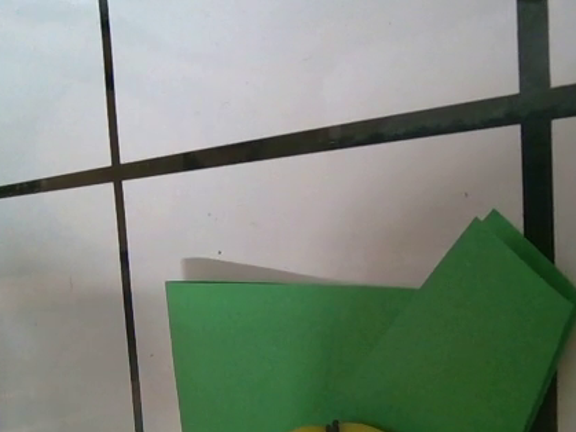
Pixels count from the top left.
**What is the Euclidean distance between pixel (120, 377) and pixel (29, 383)?
[A] 3.1 centimetres
[B] 11.1 centimetres
[C] 5.9 centimetres**
C

**So which is further, pixel (400, 359) or pixel (120, 377)?
[A] pixel (120, 377)
[B] pixel (400, 359)**
A

**So how far is pixel (99, 146) from pixel (358, 2)?
[A] 8.1 centimetres
[B] 16.5 centimetres**
A

